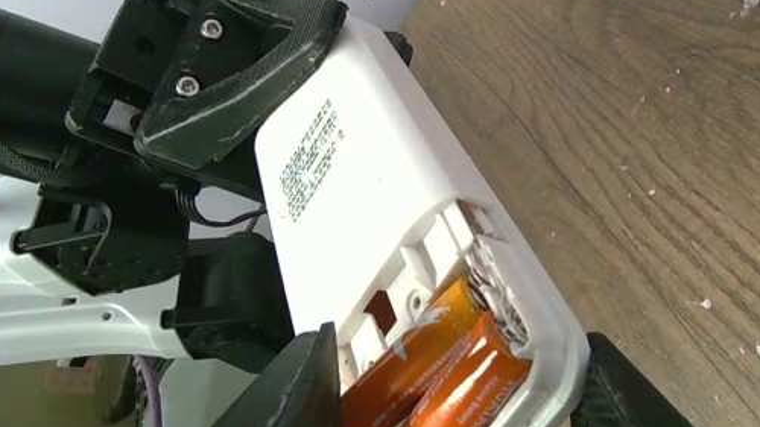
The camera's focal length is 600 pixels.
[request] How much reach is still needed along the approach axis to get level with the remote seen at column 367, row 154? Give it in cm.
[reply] 3.9
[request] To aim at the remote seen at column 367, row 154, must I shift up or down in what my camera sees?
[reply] up
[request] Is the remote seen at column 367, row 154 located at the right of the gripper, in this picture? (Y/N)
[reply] N
